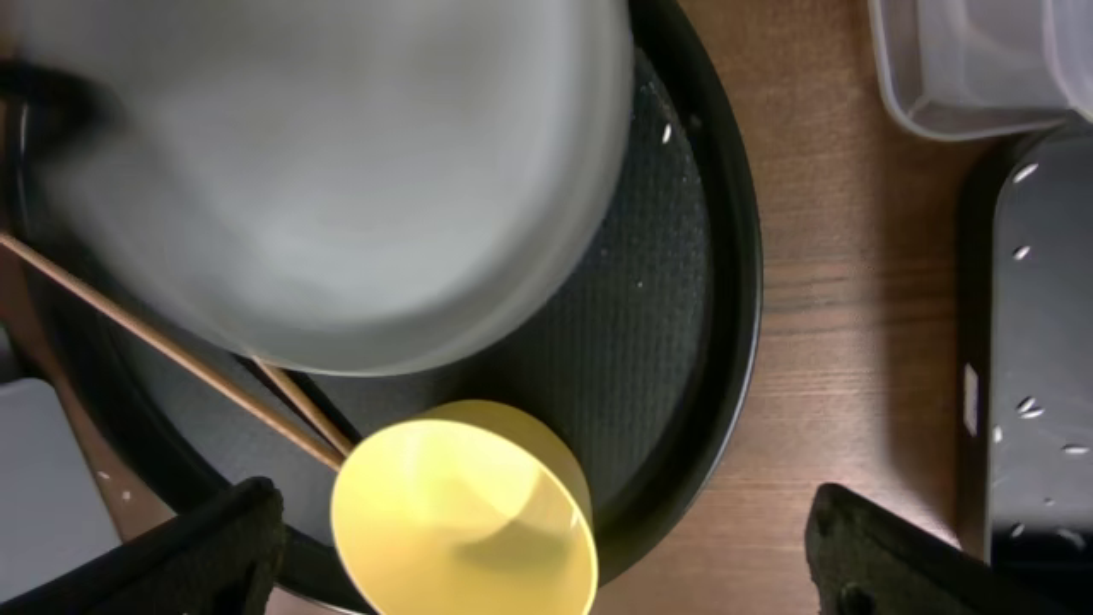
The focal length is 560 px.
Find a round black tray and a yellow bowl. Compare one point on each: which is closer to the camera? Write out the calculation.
Round black tray: at (624, 366), depth ≈ 24.1 cm
Yellow bowl: at (461, 506), depth ≈ 27.3 cm
Compare the depths: 24.1 < 27.3
Answer: round black tray
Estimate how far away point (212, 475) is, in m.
0.323
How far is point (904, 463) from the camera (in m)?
0.228
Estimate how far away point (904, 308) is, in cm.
21.1
